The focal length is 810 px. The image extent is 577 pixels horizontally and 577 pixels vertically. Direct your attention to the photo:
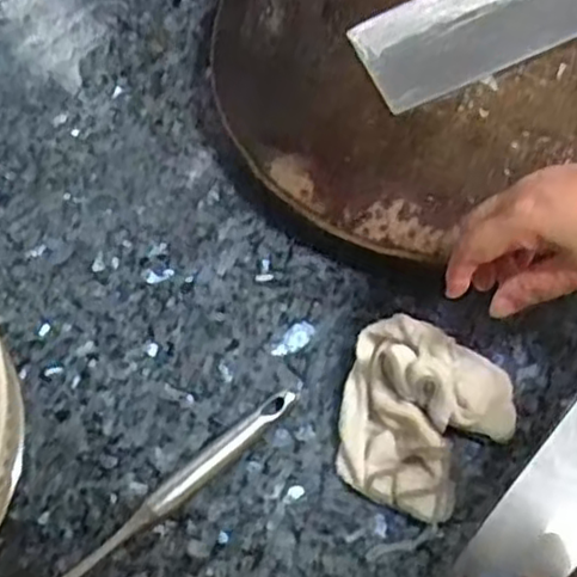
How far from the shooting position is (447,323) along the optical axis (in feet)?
1.91

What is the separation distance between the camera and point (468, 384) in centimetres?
51.9

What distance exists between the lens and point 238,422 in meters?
0.56

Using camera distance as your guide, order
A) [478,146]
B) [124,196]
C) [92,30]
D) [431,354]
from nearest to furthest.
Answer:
[431,354] → [478,146] → [124,196] → [92,30]

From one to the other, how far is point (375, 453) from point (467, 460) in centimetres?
6.5

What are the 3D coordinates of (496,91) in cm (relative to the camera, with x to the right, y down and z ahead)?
(15.7, -14.9, 59.7)

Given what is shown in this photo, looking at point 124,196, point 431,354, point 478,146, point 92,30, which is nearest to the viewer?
point 431,354

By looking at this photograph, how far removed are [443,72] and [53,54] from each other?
1.099 feet

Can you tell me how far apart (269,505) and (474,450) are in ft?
0.47

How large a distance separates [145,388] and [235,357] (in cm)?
6.7

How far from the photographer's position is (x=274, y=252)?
61.6cm

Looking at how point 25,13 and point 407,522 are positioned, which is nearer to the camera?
point 407,522

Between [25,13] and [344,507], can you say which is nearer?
[344,507]

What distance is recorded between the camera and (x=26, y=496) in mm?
570

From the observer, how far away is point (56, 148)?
26.51 inches

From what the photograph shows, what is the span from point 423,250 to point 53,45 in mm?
381

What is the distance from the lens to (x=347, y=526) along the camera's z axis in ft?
1.76

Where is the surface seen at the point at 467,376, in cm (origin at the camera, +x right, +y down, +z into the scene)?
(11.8, 5.8, 52.3)

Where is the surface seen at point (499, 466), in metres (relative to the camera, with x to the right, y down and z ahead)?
(0.143, 0.120, 0.533)

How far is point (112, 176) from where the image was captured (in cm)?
65.8

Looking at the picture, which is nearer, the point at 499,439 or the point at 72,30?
the point at 499,439

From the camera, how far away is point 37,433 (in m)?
0.59

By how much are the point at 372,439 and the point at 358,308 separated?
0.10 m
